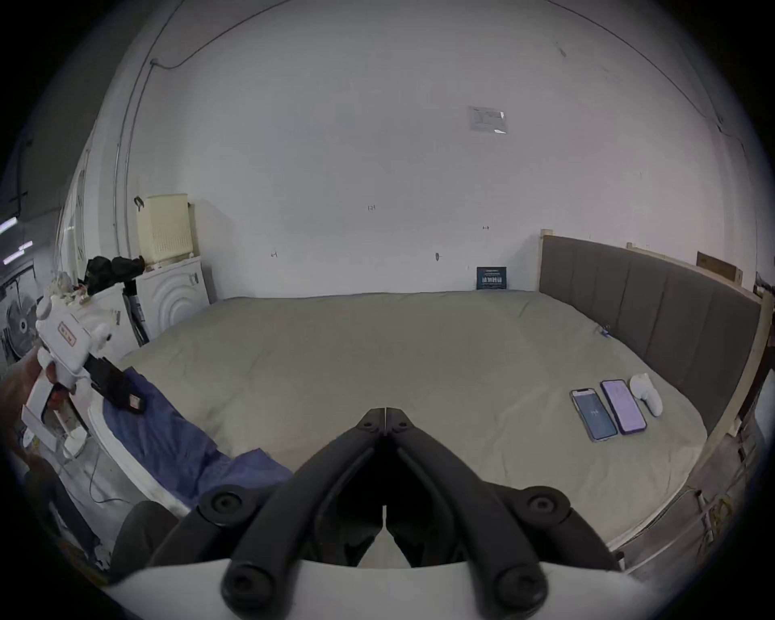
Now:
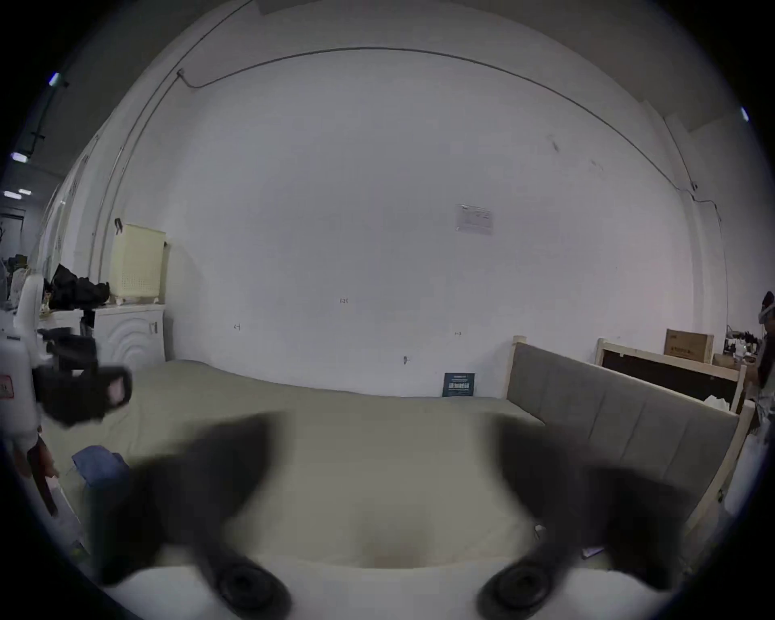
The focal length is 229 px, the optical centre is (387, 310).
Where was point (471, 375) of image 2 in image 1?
[503, 269]
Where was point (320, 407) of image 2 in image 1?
[362, 306]
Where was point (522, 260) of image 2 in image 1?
[540, 157]
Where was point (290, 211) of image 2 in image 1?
[305, 139]
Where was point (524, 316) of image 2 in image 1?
[549, 211]
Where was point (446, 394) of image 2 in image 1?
[480, 287]
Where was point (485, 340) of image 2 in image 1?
[512, 234]
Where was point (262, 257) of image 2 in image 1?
[287, 185]
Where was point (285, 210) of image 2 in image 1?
[301, 139]
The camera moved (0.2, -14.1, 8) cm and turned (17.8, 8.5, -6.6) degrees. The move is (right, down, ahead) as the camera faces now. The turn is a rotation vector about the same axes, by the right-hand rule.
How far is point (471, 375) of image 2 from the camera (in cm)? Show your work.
Match in image 1: (503, 269)
Lens distortion: too large to triangulate
Depth by eye ≈ 116.9 cm
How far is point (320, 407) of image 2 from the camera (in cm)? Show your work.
Match in image 1: (362, 306)
Lens distortion: too large to triangulate
Depth by eye ≈ 91.8 cm
